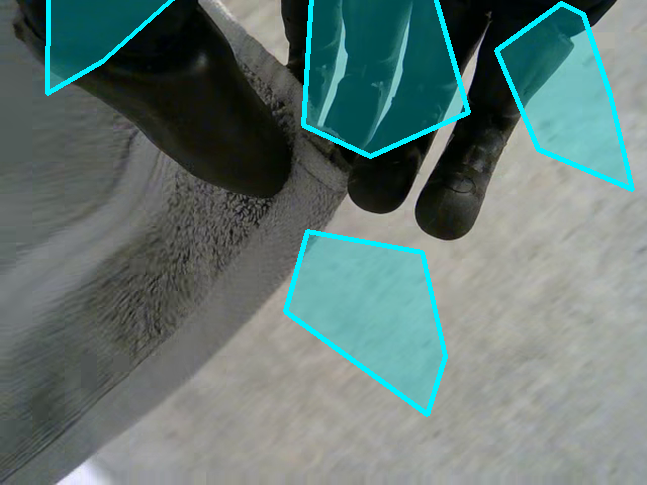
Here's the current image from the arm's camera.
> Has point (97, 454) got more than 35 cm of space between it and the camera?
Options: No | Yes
Yes
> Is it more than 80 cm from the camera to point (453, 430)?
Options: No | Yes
No
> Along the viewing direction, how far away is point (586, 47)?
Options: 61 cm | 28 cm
61 cm
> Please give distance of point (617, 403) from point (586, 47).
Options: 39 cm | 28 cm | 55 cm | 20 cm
55 cm
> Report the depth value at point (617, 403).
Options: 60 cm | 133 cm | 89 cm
60 cm
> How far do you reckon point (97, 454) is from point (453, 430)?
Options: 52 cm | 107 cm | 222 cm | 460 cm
52 cm
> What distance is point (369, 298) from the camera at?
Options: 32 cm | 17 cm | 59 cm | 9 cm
59 cm
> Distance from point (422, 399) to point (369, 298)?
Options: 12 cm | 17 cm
17 cm
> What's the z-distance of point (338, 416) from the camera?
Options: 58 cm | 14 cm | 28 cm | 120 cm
58 cm
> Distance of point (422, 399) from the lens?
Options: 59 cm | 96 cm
59 cm
